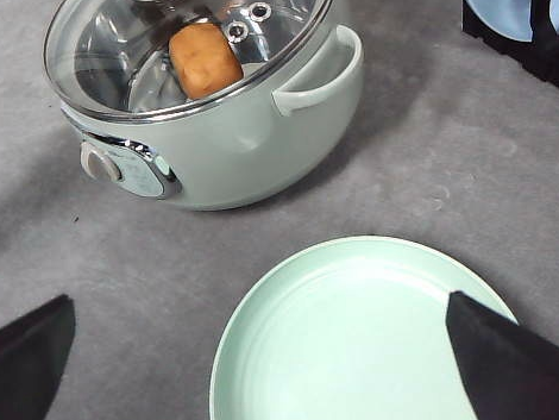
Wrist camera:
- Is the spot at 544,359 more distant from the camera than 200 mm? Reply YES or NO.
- NO
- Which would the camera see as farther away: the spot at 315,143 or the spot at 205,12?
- The spot at 205,12 sits farther back.
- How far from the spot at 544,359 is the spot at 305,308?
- Straight line: 299 mm.
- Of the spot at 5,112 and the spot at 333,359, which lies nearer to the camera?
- The spot at 333,359 is nearer the lens.
